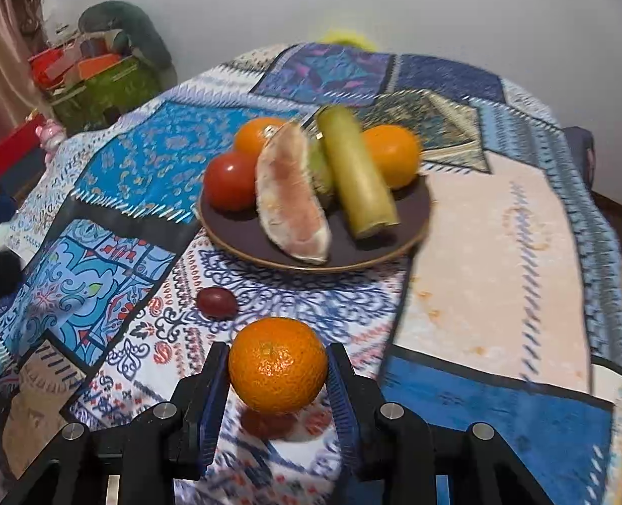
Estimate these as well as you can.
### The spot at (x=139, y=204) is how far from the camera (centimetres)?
Around 28.1cm.

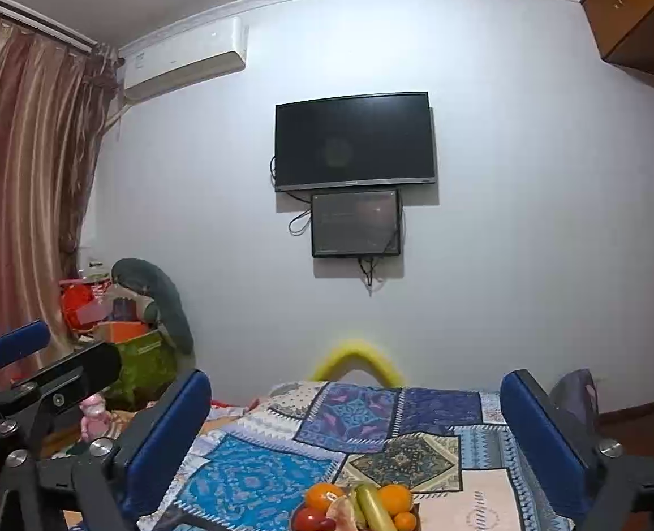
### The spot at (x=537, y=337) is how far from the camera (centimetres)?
Around 139.7cm.

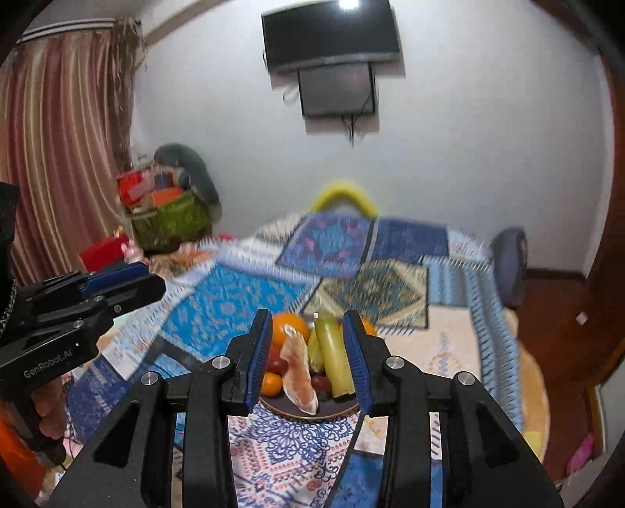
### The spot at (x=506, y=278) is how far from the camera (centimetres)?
Around 98.3cm.

